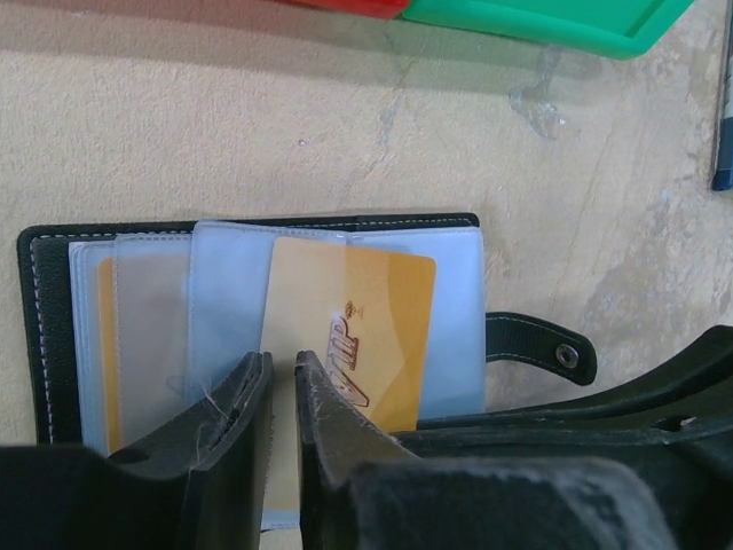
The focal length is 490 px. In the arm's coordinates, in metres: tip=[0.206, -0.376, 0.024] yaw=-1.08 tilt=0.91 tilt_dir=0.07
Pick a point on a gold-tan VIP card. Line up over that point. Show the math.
Gold-tan VIP card: pixel (348, 292)
Going straight down, the gripper lands at: (262, 355)
Gap right in the image ≈ 0.022 m
Gap up in the image ≈ 0.021 m
Image right, in the arm's axes = (cos(yaw), sin(yaw)) = (cos(-1.08), sin(-1.08)) = (0.471, -0.882)
Image up, in the arm's axes = (-sin(yaw), cos(yaw)) = (0.882, 0.471)
Move = gap right · image right + gap up · image up = 0.022 · (0.471, -0.882) + 0.021 · (0.882, 0.471) = (0.029, -0.010) m
Target = tip + move = (0.206, -0.376) + (0.029, -0.010) = (0.235, -0.386) m
Length of the move = √(0.029² + (-0.010)²) = 0.031 m
Lined up before the move (within 0.02 m)? 0.031 ≥ 0.02, so no
